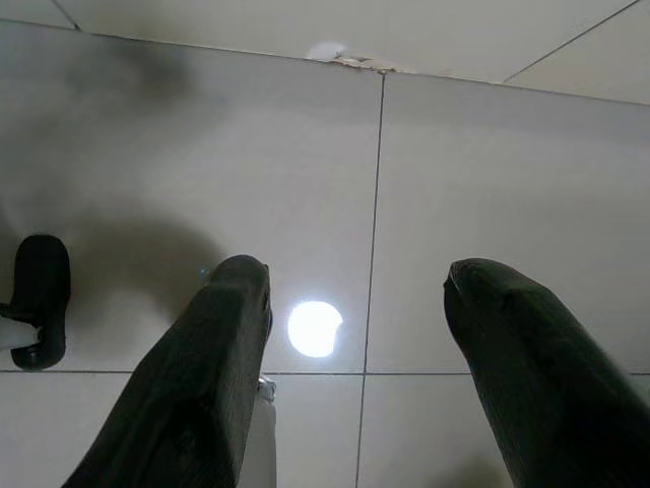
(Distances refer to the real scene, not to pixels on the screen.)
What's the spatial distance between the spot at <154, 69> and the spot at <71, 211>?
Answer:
251 millimeters
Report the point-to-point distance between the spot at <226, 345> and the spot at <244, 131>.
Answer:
640 millimeters
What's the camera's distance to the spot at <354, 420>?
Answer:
719 millimeters
